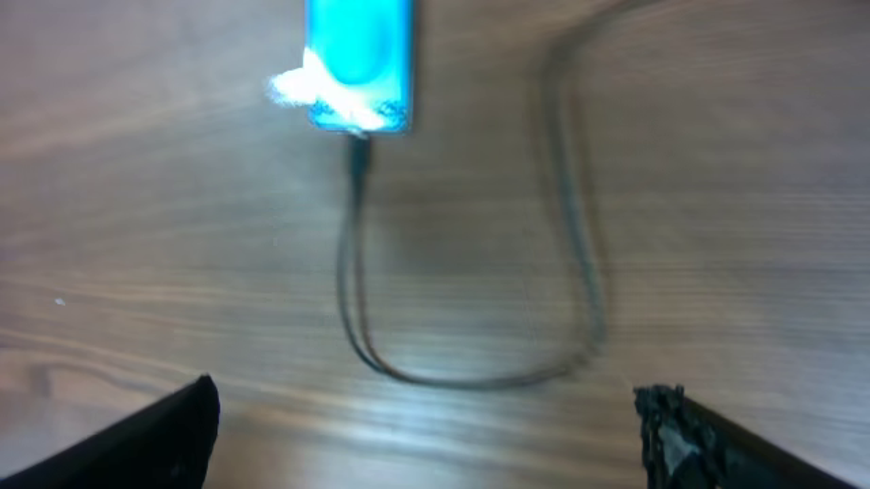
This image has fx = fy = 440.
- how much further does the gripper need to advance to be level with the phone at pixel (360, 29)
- 8.6 inches
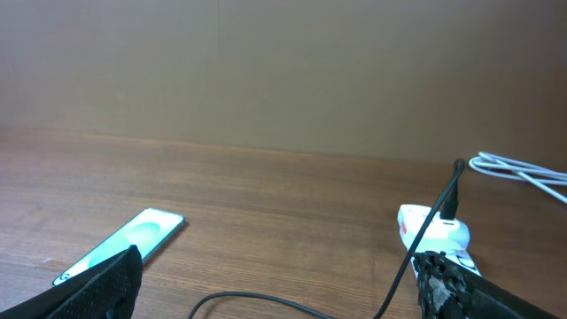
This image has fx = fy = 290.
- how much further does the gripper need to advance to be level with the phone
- 9.2 inches
